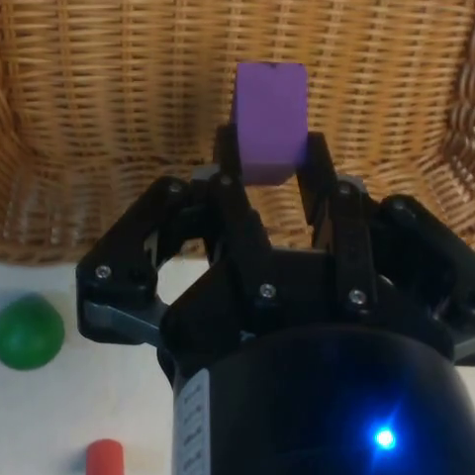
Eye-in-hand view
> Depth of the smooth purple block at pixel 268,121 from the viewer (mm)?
Approximately 211mm.
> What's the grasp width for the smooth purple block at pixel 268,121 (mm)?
Approximately 25mm.
